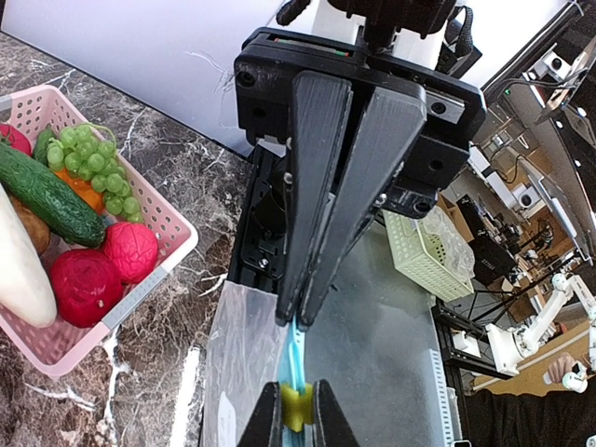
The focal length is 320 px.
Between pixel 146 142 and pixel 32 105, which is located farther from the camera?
pixel 146 142

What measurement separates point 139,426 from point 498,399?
939 millimetres

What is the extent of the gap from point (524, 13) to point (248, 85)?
0.635 m

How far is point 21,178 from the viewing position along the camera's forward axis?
0.221m

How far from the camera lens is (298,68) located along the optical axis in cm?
10.2

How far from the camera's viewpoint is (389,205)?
14.7cm

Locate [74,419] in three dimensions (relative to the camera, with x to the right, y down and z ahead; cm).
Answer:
(-19.5, 17.6, 20.6)

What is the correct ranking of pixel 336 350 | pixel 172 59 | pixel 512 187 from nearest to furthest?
pixel 336 350 < pixel 172 59 < pixel 512 187

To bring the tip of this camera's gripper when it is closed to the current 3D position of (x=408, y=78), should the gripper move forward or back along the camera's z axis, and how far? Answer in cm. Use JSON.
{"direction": "forward", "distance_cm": 1.8}

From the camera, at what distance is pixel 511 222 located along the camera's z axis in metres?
3.558

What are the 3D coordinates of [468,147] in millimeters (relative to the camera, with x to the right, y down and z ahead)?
(73, -32, 114)

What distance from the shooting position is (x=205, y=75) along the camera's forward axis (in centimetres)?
55.9

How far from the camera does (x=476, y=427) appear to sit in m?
0.618

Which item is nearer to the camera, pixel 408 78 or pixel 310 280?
pixel 310 280

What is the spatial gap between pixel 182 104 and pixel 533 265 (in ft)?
15.729

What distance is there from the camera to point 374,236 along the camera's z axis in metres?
0.726

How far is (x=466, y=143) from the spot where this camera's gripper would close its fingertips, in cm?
11.4

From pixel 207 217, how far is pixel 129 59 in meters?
0.379

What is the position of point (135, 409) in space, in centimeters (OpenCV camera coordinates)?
(-14.9, 17.8, 24.8)

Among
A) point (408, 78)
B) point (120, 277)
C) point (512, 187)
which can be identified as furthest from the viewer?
point (512, 187)

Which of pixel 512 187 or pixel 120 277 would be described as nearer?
pixel 120 277

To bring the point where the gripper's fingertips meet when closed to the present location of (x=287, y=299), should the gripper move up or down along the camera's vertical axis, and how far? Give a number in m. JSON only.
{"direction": "up", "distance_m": 0.033}

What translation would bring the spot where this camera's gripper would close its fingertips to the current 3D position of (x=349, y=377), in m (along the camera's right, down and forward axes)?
(0.085, 0.171, 0.336)

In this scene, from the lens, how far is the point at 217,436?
268mm

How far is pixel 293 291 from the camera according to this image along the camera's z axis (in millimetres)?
87

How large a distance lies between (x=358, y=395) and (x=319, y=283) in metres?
0.416

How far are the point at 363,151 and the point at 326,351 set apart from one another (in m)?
0.401
